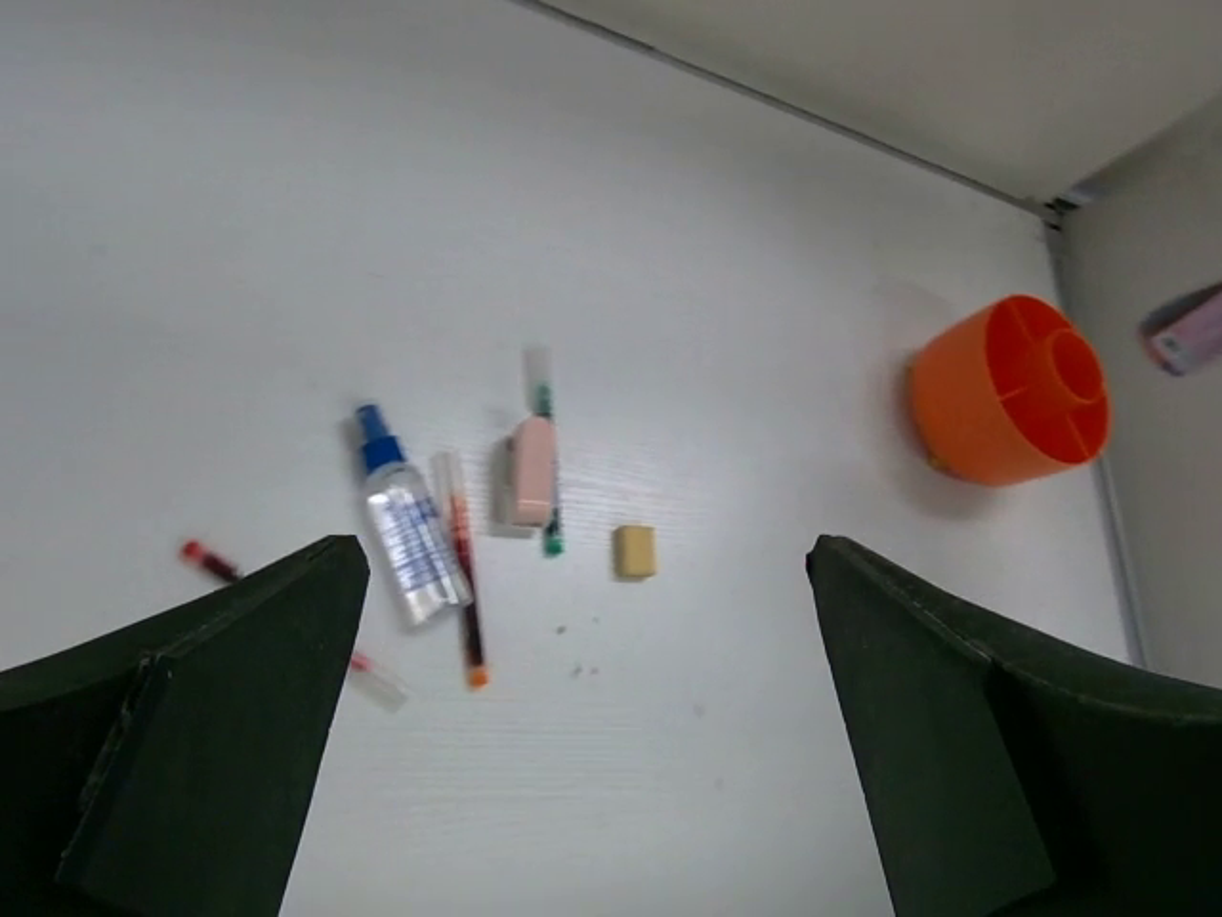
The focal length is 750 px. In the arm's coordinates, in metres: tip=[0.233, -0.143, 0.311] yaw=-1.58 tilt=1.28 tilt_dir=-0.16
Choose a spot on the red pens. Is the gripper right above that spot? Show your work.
Red pens: at (470, 621)
Spot straight below the gripper: (371, 673)
Error right in the picture ≈ 0.052 m
Error up in the picture ≈ 0.031 m
Picture right, in the arm's axes = (cos(yaw), sin(yaw)) = (cos(-1.58), sin(-1.58)) = (-0.009, -1.000)
Picture up, in the arm's axes = (-sin(yaw), cos(yaw)) = (1.000, -0.009)
Move = error right · picture right + error up · picture up = 0.052 · (-0.009, -1.000) + 0.031 · (1.000, -0.009) = (0.031, -0.052) m
Target = tip + move = (0.233, -0.143) + (0.031, -0.052) = (0.264, -0.195) m
Distance to move = √(0.031² + (-0.052)²) = 0.061 m
Lined up (within 0.02 m)? 0.061 ≥ 0.02, so no
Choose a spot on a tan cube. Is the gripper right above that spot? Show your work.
Tan cube: at (634, 551)
Spot straight below the gripper: (371, 673)
Error right in the picture ≈ 0.157 m
Error up in the picture ≈ 0.082 m
Picture right, in the arm's axes = (cos(yaw), sin(yaw)) = (cos(-1.58), sin(-1.58)) = (-0.009, -1.000)
Picture up, in the arm's axes = (-sin(yaw), cos(yaw)) = (1.000, -0.009)
Move = error right · picture right + error up · picture up = 0.157 · (-0.009, -1.000) + 0.082 · (1.000, -0.009) = (0.081, -0.158) m
Target = tip + move = (0.233, -0.143) + (0.081, -0.158) = (0.314, -0.301) m
Distance to move = √(0.081² + (-0.158)²) = 0.178 m
Lined up (within 0.02 m)? 0.178 ≥ 0.02, so no
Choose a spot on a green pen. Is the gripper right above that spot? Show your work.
Green pen: at (552, 541)
Spot straight below the gripper: (371, 673)
Error right in the picture ≈ 0.102 m
Error up in the picture ≈ 0.084 m
Picture right, in the arm's axes = (cos(yaw), sin(yaw)) = (cos(-1.58), sin(-1.58)) = (-0.009, -1.000)
Picture up, in the arm's axes = (-sin(yaw), cos(yaw)) = (1.000, -0.009)
Move = error right · picture right + error up · picture up = 0.102 · (-0.009, -1.000) + 0.084 · (1.000, -0.009) = (0.083, -0.103) m
Target = tip + move = (0.233, -0.143) + (0.083, -0.103) = (0.316, -0.246) m
Distance to move = √(0.083² + (-0.103)²) = 0.132 m
Lined up (within 0.02 m)? 0.132 ≥ 0.02, so no
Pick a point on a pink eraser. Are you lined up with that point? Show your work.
Pink eraser: at (531, 470)
Spot straight below the gripper: (371, 673)
Error right in the picture ≈ 0.076 m
Error up in the picture ≈ 0.117 m
Picture right, in the arm's axes = (cos(yaw), sin(yaw)) = (cos(-1.58), sin(-1.58)) = (-0.009, -1.000)
Picture up, in the arm's axes = (-sin(yaw), cos(yaw)) = (1.000, -0.009)
Move = error right · picture right + error up · picture up = 0.076 · (-0.009, -1.000) + 0.117 · (1.000, -0.009) = (0.116, -0.077) m
Target = tip + move = (0.233, -0.143) + (0.116, -0.077) = (0.349, -0.220) m
Distance to move = √(0.116² + (-0.077)²) = 0.139 m
Lined up (within 0.02 m)? 0.139 ≥ 0.02, so no
